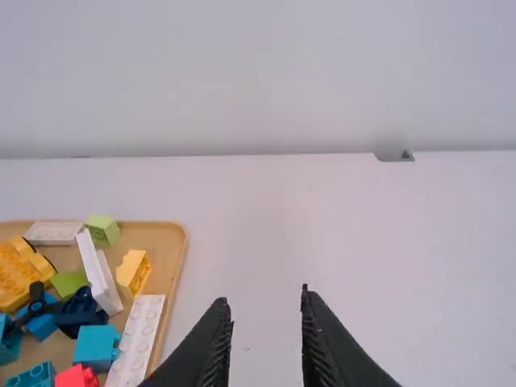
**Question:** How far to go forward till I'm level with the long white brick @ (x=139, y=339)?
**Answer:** approx. 0.132 m

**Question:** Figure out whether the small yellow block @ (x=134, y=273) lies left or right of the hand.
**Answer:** left

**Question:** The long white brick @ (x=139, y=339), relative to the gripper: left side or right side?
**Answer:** left

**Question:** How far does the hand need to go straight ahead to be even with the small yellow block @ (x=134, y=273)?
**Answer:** approx. 0.185 m

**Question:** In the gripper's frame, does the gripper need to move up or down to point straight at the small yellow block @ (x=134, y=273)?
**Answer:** down

